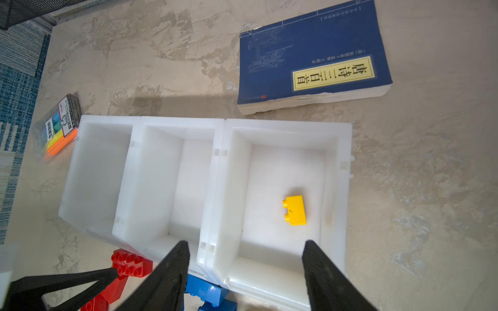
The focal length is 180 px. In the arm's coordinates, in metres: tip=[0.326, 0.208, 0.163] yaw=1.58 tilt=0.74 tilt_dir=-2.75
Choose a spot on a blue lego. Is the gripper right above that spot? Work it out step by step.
Blue lego: pixel (211, 294)
Where the gripper would land: (280, 217)
Offset right in the image ~ -0.084 m
Offset up in the image ~ -0.083 m
Image right, in the arm's axes = (cos(yaw), sin(yaw)) = (cos(1.58), sin(1.58)) = (-0.009, 1.000)
Image up, in the arm's axes = (-sin(yaw), cos(yaw)) = (-1.000, -0.009)
Move = offset right * image right + offset up * image up = -0.084 * (-0.009, 1.000) + (-0.083) * (-1.000, -0.009) = (0.084, -0.083) m
Goal = tip + move = (0.326, 0.208) + (0.084, -0.083) = (0.410, 0.125) m
Distance to move = sqrt(0.084**2 + (-0.083)**2) = 0.118 m
Lined up (within 0.02 m)? 0.118 >= 0.02, so no
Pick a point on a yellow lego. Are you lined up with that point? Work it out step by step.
Yellow lego: pixel (293, 202)
Where the gripper would land: (280, 217)
Offset right in the image ~ 0.018 m
Offset up in the image ~ 0.019 m
Image right, in the arm's axes = (cos(yaw), sin(yaw)) = (cos(1.58), sin(1.58)) = (-0.009, 1.000)
Image up, in the arm's axes = (-sin(yaw), cos(yaw)) = (-1.000, -0.009)
Move = offset right * image right + offset up * image up = 0.018 * (-0.009, 1.000) + 0.019 * (-1.000, -0.009) = (-0.019, 0.018) m
Goal = tip + move = (0.326, 0.208) + (-0.019, 0.018) = (0.307, 0.226) m
Distance to move = sqrt((-0.019)**2 + 0.018**2) = 0.026 m
Lined up (within 0.02 m)? 0.026 >= 0.02, so no
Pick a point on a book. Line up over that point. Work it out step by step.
Book: pixel (312, 58)
Where the gripper would land: (280, 217)
Offset right in the image ~ 0.053 m
Offset up in the image ~ 0.196 m
Image right, in the arm's axes = (cos(yaw), sin(yaw)) = (cos(1.58), sin(1.58)) = (-0.009, 1.000)
Image up, in the arm's axes = (-sin(yaw), cos(yaw)) = (-1.000, -0.009)
Move = offset right * image right + offset up * image up = 0.053 * (-0.009, 1.000) + 0.196 * (-1.000, -0.009) = (-0.196, 0.051) m
Goal = tip + move = (0.326, 0.208) + (-0.196, 0.051) = (0.130, 0.259) m
Distance to move = sqrt((-0.196)**2 + 0.051**2) = 0.203 m
Lined up before the move (within 0.02 m)? 0.203 >= 0.02, so no
